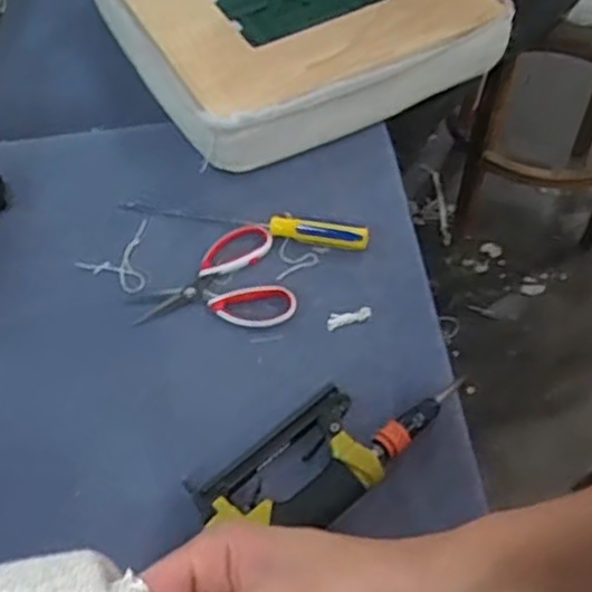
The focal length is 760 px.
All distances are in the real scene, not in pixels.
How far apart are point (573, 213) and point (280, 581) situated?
1741mm

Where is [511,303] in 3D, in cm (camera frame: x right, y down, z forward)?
(49.3, 1.6, 178.9)

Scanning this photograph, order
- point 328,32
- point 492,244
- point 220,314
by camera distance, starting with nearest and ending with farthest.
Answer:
point 220,314 → point 328,32 → point 492,244

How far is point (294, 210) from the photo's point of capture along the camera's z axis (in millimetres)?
919

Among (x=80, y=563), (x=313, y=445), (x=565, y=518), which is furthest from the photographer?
(x=313, y=445)

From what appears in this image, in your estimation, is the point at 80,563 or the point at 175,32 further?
the point at 175,32

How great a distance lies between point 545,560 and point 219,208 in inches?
26.26

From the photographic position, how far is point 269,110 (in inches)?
35.45

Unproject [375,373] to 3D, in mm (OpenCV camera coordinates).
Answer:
(85, 83, 826)

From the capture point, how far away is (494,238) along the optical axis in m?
1.87

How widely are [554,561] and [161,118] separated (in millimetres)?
803

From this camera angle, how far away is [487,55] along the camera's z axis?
1.02 metres

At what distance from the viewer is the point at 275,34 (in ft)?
3.23

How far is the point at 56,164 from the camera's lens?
0.98 meters

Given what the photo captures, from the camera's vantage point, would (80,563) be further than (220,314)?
No

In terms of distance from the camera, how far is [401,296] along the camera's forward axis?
0.88m

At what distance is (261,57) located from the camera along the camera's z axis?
96.0cm

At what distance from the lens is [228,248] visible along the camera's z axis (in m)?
0.90

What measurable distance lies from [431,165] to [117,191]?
1162 mm

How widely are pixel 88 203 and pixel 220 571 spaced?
2.322 feet

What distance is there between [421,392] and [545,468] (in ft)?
3.18

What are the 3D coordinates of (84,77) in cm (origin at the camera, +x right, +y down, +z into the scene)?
(-29.6, -30.6, 104.6)

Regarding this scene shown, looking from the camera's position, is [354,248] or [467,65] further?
[467,65]
